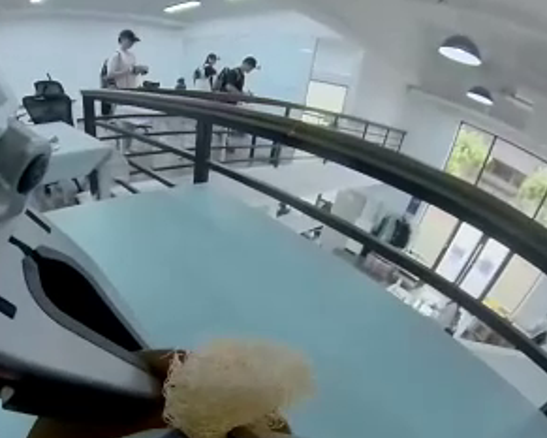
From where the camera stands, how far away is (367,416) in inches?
13.45

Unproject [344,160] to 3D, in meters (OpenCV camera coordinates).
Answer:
(0.192, -0.158, 0.793)

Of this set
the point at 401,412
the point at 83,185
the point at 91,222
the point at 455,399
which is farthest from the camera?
the point at 83,185

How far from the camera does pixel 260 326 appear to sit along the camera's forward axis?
0.453m

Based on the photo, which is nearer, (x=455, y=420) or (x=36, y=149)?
(x=36, y=149)

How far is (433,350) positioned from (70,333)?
613 mm

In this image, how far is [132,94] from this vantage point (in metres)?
1.458

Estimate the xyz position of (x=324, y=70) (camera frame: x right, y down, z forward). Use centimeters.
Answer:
(102.5, -284.1, 547.8)

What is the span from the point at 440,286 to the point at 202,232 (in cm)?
61.8

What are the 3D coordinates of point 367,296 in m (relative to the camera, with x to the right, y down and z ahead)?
(0.210, 0.160, 0.609)

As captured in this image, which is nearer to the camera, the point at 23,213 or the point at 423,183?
the point at 23,213

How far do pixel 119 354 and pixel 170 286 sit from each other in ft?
1.378

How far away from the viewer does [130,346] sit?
113 mm

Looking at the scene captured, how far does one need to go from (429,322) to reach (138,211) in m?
0.768

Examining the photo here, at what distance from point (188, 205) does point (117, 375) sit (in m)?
0.760

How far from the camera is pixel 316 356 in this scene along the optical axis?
1.390 feet

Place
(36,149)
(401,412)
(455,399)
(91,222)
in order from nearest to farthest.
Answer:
1. (36,149)
2. (401,412)
3. (455,399)
4. (91,222)

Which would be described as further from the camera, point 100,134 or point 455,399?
point 100,134

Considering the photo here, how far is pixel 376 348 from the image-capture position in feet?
1.547

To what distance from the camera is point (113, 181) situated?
1417 mm

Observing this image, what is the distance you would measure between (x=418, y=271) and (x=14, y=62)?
20.338 feet

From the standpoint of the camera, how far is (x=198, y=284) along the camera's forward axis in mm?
511

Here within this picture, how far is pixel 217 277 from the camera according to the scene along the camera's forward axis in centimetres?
54.5
